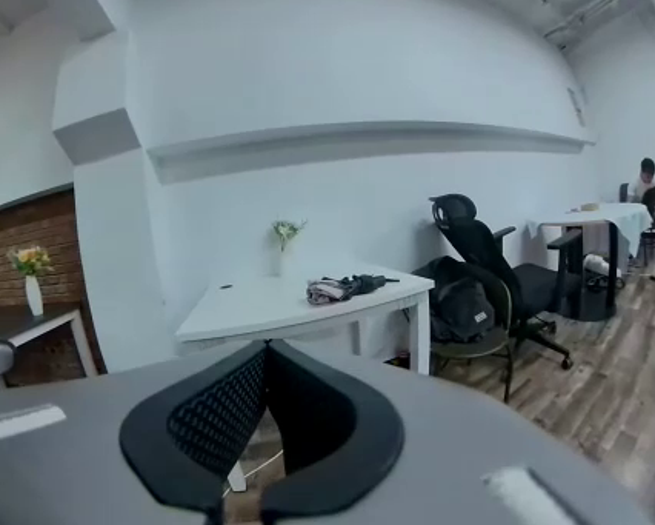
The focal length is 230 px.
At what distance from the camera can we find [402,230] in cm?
141.0

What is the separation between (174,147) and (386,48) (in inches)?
55.56

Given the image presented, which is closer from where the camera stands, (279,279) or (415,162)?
(279,279)

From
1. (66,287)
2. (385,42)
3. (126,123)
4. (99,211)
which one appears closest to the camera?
(126,123)

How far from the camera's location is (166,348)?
0.893 metres

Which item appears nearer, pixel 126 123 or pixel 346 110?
pixel 126 123

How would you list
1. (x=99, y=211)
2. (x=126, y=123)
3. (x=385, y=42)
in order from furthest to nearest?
1. (x=385, y=42)
2. (x=99, y=211)
3. (x=126, y=123)

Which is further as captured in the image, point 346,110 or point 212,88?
point 346,110

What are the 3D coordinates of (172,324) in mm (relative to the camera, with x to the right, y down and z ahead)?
(-704, 316, 929)

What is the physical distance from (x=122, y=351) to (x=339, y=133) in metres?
1.642

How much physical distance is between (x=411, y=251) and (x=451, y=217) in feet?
1.059

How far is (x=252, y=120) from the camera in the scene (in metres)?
0.924

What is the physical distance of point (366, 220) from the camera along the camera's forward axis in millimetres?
1330

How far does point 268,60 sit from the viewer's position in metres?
0.905

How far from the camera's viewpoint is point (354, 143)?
4.149 feet

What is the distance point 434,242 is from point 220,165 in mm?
1367

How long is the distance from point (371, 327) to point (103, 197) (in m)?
1.582

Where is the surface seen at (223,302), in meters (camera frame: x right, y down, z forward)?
(-0.381, 0.160, 0.814)

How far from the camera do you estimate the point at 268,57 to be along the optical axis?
903 millimetres

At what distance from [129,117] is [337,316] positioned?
113.1cm

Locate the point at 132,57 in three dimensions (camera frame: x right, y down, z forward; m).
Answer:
(-0.872, -0.972, 0.584)

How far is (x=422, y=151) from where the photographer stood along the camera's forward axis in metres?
1.417

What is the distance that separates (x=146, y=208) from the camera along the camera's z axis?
2.606 feet
